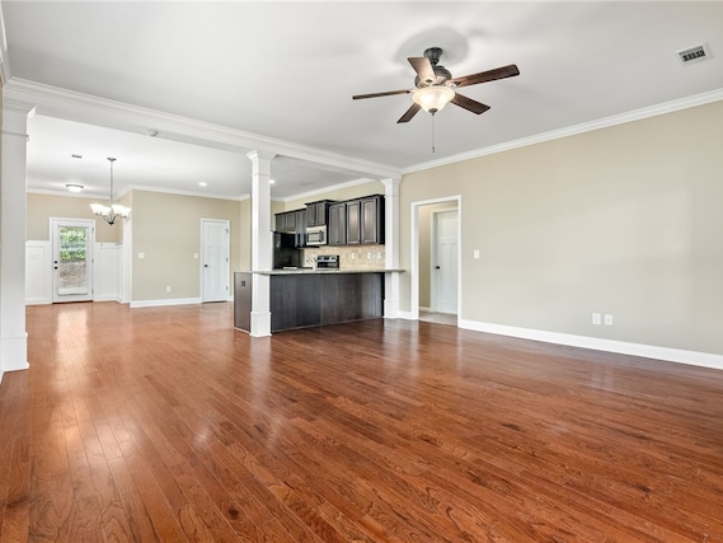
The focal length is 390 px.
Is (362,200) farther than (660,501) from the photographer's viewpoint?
Yes

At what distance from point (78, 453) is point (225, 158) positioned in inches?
193

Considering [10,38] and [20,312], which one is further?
[20,312]

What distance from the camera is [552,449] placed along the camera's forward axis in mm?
2121

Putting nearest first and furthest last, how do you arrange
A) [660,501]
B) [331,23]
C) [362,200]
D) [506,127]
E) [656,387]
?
[660,501] < [331,23] < [656,387] < [506,127] < [362,200]

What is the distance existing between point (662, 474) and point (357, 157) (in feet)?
17.0

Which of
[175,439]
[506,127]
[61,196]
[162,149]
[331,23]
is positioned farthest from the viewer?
[61,196]

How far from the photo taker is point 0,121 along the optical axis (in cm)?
330

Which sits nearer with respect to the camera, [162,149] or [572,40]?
[572,40]

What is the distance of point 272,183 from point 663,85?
6.43m

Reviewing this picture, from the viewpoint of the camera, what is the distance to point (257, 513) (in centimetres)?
154

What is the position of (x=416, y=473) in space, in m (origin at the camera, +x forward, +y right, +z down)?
(1.86, 0.26, 0.97)

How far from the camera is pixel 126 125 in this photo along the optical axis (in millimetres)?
4009

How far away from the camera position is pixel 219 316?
705cm

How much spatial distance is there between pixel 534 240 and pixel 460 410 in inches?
126

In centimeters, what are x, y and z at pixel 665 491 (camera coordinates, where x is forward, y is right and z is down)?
(175, 136, 98)

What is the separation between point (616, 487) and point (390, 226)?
217 inches

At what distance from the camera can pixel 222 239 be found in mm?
9636

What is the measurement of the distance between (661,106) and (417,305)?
4.13m

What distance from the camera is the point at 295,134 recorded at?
4877mm

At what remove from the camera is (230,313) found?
24.3 ft

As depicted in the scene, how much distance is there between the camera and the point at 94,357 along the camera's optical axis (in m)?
3.95

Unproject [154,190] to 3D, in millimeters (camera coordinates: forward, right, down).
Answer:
(8432, -4592, -1800)
